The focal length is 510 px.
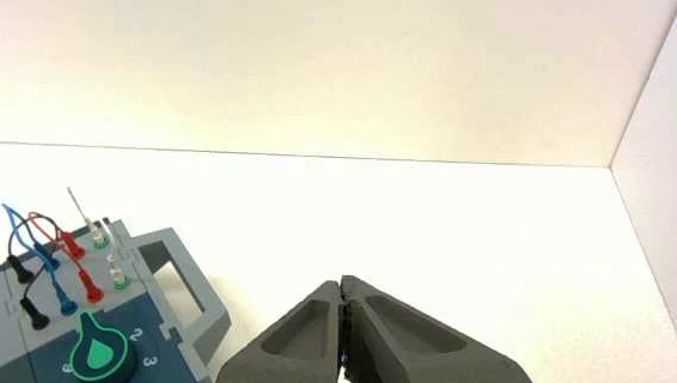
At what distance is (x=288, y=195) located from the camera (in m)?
0.62

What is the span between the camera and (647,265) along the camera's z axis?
0.54 metres

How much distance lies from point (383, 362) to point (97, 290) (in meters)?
0.38

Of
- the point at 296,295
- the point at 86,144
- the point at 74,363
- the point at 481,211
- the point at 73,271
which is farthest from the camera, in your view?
the point at 86,144

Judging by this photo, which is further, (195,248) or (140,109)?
(140,109)

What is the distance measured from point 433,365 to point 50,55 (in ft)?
2.22

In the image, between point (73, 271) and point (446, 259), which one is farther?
point (446, 259)

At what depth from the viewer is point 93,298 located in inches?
16.09

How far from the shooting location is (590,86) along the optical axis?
0.57 m

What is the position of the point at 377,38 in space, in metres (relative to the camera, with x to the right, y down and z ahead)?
(0.041, -0.165, 0.559)

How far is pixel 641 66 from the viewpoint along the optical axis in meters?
0.55

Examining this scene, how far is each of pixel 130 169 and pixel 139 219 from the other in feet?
0.34

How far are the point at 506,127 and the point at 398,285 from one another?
9.49 inches

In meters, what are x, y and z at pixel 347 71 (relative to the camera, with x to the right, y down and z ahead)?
(0.009, -0.138, 0.590)

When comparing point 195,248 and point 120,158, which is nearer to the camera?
point 195,248

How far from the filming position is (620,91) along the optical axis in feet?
1.88

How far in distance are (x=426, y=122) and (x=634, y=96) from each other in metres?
0.23

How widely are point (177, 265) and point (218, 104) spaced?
266 mm

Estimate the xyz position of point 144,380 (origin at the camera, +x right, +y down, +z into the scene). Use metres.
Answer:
(-0.142, 0.138, 0.360)

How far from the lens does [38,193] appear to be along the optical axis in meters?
0.63

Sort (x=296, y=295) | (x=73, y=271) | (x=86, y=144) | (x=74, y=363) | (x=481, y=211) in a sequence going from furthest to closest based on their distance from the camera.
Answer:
1. (x=86, y=144)
2. (x=481, y=211)
3. (x=296, y=295)
4. (x=73, y=271)
5. (x=74, y=363)

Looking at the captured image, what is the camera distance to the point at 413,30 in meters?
0.55

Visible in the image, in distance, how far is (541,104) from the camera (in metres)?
0.59
